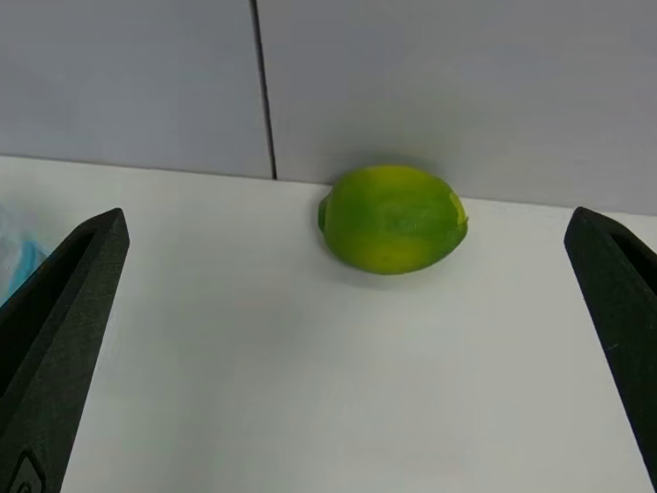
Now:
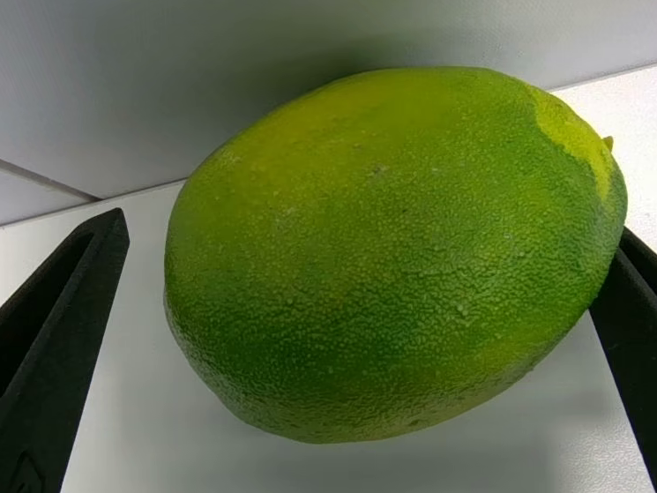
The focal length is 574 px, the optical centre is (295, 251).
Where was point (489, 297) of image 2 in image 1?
[425, 216]
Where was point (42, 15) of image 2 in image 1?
[336, 117]
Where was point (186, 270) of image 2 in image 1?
[349, 191]
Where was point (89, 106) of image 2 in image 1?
[318, 143]
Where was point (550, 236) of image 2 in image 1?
[442, 209]
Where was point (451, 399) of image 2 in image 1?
[408, 243]
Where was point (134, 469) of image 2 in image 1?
[258, 287]
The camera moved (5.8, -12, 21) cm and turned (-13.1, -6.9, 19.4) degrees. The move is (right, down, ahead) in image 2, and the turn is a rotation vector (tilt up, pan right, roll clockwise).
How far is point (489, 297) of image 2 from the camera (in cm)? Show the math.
Same point in image 1: (425, 216)
Lens distortion: small
Without the rotation = (425, 216) rotated by (13.1, 6.9, -19.4) degrees = (463, 21)
Shift in y = 21 - 297 = -276 px
Pixels from centre = 21 - 251 = -230 px
Depth = (focal length * move down - pixels from centre * move ahead) / shift = (574 * (-12) - (-230) * 21) / (-276) = (-6888 - (-4830)) / (-276) = -2058 / (-276) = 7.5 cm
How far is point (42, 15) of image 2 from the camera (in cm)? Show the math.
Same point in image 1: (336, 117)
Lens distortion: small
Without the rotation = (336, 117) rotated by (13.1, 6.9, -19.4) degrees = (337, -51)
Shift in x = 337 - 42 = 295 px
Pixels from centre = 337 - 295 = 42 px
Depth = (focal length * move right - pixels from centre * move ahead) / shift = (574 * 5.8 - 42 * 21) / 295 = (3329.2 - 882) / 295 = 2447.2 / 295 = 8.3 cm
